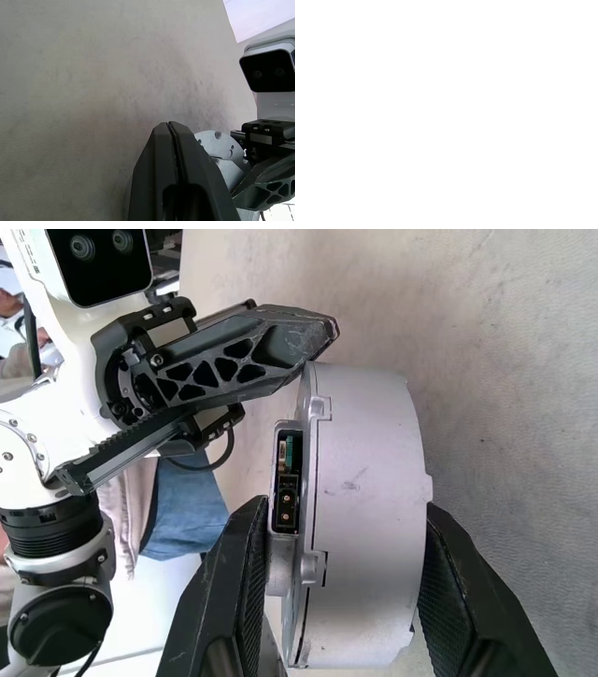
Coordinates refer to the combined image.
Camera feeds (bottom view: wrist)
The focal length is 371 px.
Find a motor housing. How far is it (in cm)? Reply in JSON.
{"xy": [360, 518], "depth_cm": 7.4}
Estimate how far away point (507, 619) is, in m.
0.063
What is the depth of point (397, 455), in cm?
7.8
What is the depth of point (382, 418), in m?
0.082
